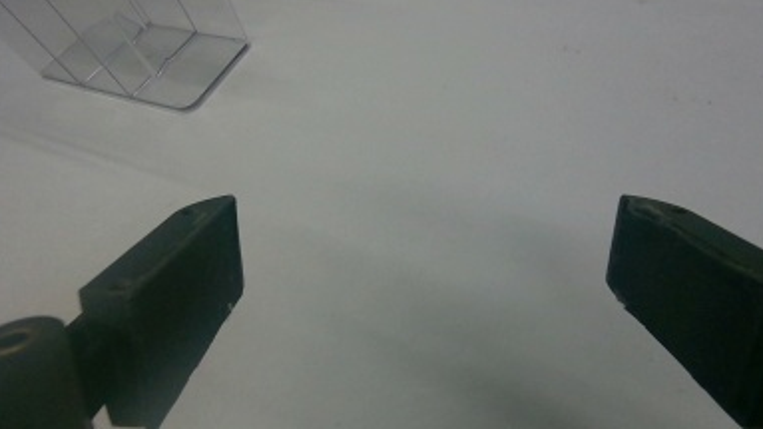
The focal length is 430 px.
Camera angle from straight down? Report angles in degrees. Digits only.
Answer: 33
